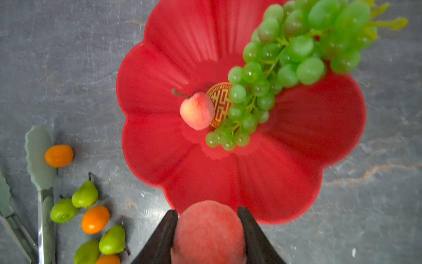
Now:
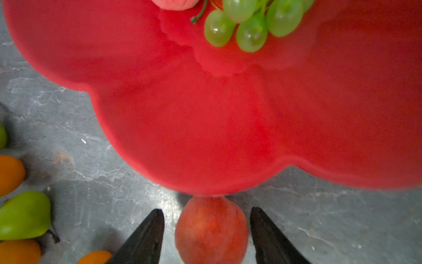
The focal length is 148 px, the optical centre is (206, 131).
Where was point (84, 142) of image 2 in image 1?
[142, 195]
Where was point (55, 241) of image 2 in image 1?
[128, 254]
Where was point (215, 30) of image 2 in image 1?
[211, 141]
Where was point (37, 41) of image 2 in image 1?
[137, 164]
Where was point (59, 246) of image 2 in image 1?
[129, 257]
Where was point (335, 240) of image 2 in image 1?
[282, 245]
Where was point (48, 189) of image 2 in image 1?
[122, 223]
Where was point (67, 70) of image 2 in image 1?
[150, 177]
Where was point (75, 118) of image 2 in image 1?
[137, 182]
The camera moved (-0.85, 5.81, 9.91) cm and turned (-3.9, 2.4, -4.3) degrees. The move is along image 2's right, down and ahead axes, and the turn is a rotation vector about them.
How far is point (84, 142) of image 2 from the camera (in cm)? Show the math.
In image 1: (142, 195)
Lens distortion: small, but non-square pixels can throw off triangulation
Depth ≈ 12.4 cm
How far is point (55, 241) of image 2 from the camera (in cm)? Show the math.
In image 1: (128, 254)
Lens distortion: small, but non-square pixels can throw off triangulation
Depth ≈ 12.6 cm
